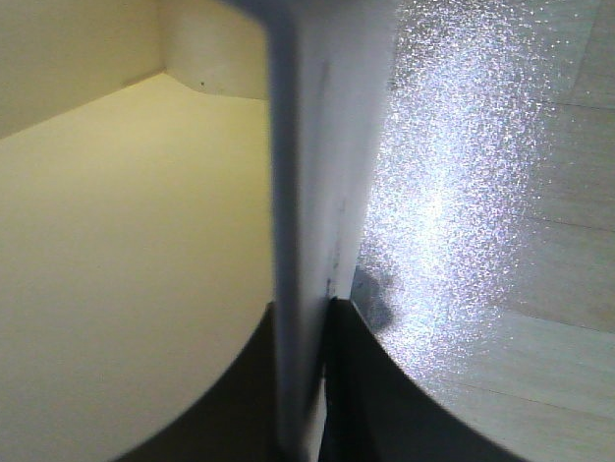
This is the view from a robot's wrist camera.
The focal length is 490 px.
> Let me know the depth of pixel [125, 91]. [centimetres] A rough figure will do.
49 cm
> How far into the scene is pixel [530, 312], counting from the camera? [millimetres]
639 mm
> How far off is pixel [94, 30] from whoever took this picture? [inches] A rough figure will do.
17 in
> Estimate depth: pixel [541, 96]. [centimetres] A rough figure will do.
51 cm
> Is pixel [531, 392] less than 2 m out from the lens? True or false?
true
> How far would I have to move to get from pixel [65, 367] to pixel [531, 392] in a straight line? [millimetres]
660 mm
